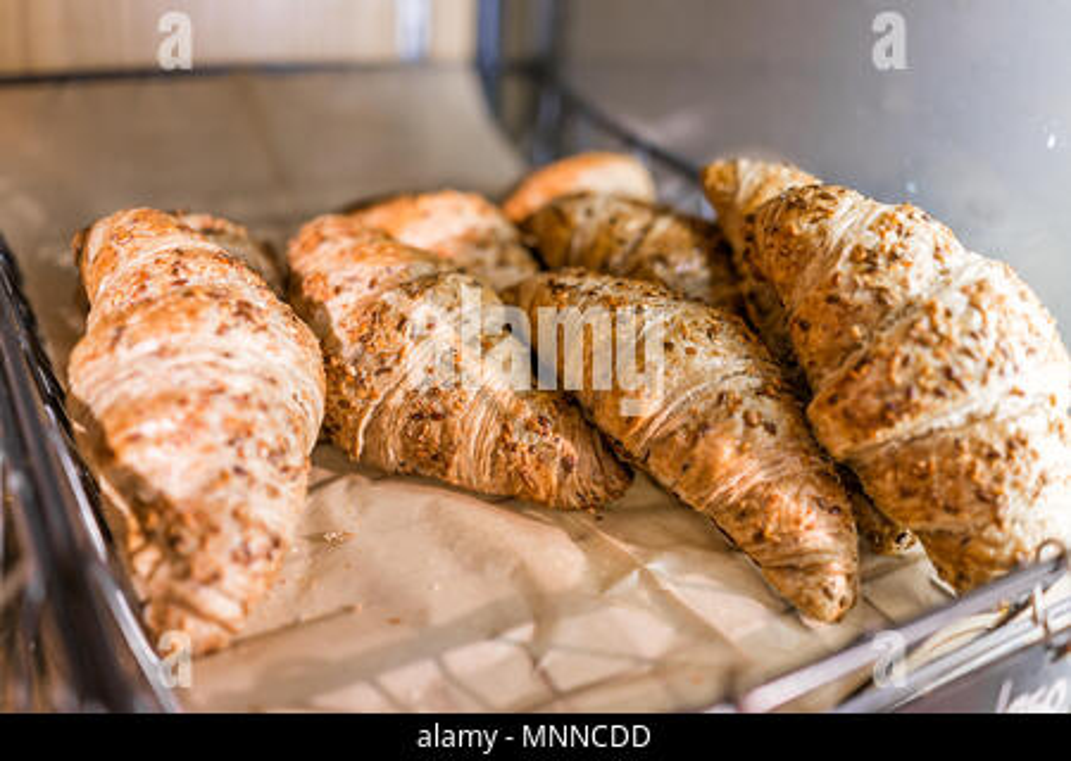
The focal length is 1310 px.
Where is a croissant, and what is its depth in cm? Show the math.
Pixel: (193, 414)
Edge pixels: (160, 215), (227, 638)
Size in pixels = √((227 − 160)² + (638 − 215)²) = 428 px
Physical size ≈ 13.0 cm
Distance = focal length × physical size ÷ size in pixels = 1310 × 13.0 ÷ 428 = 39.8 cm
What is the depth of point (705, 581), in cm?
42.7
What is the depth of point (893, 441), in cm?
41.0
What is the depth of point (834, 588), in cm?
40.9
